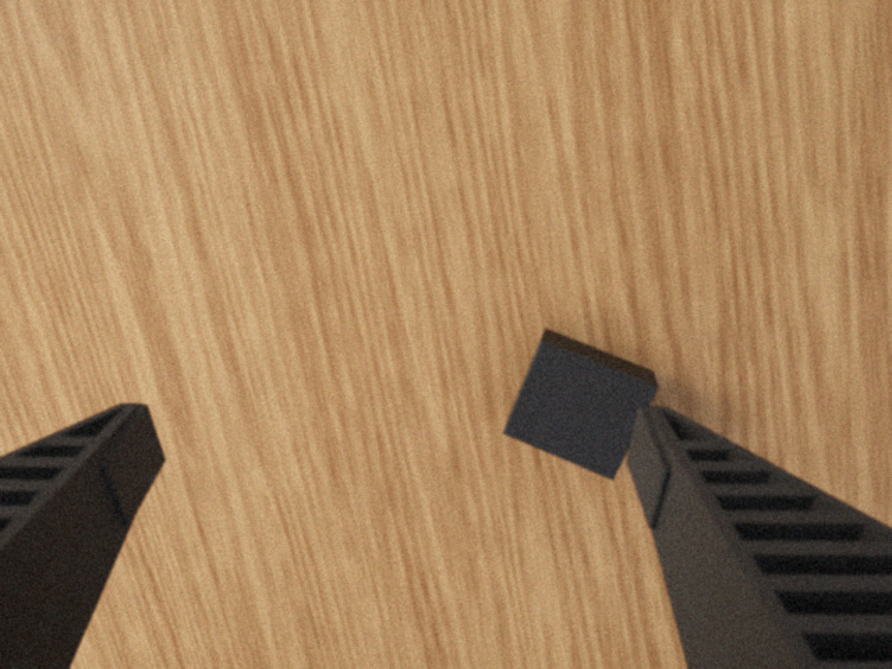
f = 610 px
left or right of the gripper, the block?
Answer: right
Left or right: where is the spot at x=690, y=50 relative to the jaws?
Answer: right
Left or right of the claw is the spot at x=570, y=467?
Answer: right
